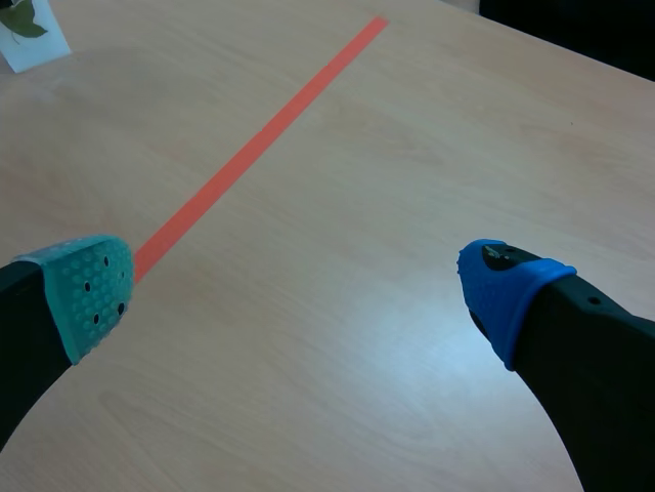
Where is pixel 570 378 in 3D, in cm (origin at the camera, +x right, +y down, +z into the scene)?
(4.4, 2.5, 7.3)

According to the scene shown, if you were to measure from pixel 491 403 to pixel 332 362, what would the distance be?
0.398ft

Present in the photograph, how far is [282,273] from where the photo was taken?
33.1 centimetres

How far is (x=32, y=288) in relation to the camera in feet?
0.27

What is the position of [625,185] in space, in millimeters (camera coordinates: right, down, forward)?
(310, -63, 420)

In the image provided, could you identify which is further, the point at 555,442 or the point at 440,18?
the point at 440,18

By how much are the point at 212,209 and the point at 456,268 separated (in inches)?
8.74

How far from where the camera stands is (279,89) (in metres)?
0.45

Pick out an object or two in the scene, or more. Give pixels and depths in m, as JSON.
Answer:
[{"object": "plain blue cap", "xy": [507, 292], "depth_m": 0.090}]

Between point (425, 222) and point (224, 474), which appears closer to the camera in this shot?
point (224, 474)

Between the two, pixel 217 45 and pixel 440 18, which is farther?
pixel 440 18

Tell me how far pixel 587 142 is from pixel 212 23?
18.63 inches

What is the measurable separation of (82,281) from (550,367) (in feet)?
0.35

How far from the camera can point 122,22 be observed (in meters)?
0.48

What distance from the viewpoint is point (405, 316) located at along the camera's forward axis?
32.2cm

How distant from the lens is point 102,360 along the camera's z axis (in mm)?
283

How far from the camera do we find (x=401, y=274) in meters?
0.34

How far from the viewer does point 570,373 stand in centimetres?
7.3
